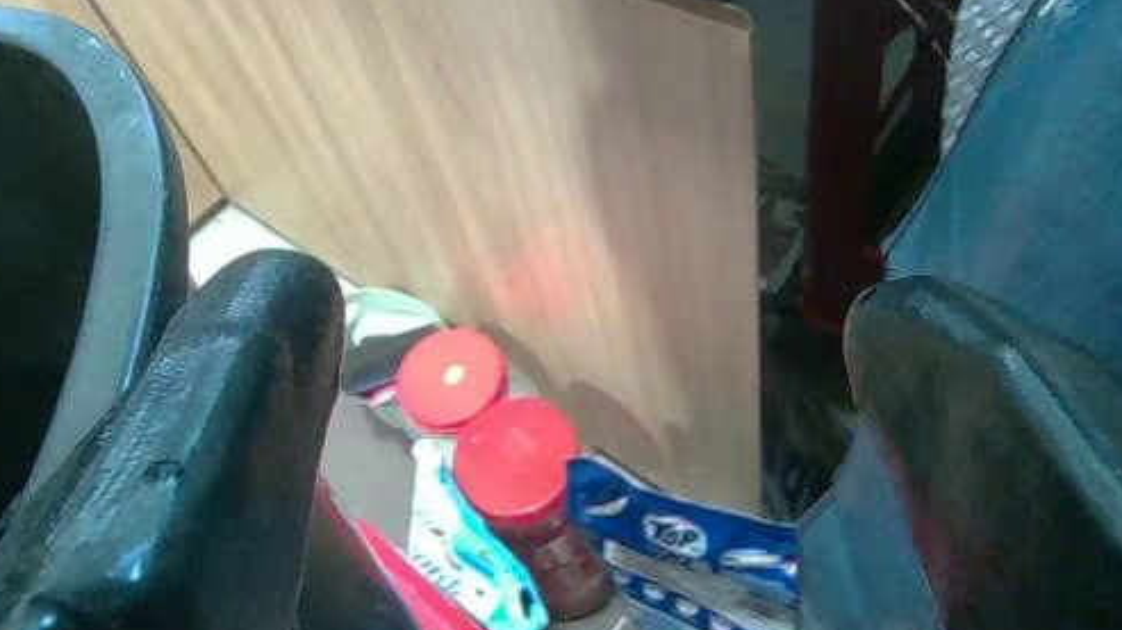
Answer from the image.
- the red-capped container at (454, 369), width
- 11.0 cm
